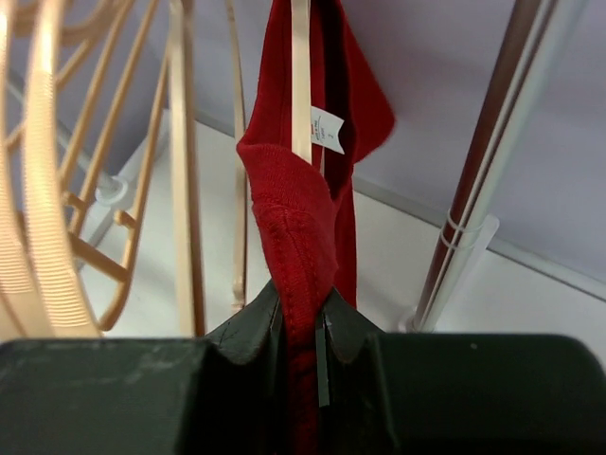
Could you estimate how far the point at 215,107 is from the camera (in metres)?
0.670

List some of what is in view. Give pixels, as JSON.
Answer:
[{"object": "small white label", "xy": [329, 130]}, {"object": "hanger", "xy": [302, 66]}]

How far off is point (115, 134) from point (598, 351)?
2.516 feet

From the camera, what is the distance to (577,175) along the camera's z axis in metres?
0.380

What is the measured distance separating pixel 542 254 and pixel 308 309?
0.511 m

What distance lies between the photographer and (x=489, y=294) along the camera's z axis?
47.3cm

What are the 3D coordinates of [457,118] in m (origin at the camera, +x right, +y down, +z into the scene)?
(0.173, -0.117, 0.407)

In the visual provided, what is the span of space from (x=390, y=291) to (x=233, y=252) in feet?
0.748

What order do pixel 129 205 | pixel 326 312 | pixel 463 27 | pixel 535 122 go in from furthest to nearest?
pixel 129 205, pixel 535 122, pixel 463 27, pixel 326 312

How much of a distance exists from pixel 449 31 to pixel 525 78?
0.799 feet

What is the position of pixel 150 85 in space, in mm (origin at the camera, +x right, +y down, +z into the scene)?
(-268, -251, 663)

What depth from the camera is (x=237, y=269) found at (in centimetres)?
52.7

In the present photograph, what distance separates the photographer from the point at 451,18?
1.069ft

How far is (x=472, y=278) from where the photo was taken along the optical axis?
19.12 inches

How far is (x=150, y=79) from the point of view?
658 mm

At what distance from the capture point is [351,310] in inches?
3.90

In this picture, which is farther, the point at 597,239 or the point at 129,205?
the point at 129,205

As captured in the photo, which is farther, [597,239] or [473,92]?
[597,239]
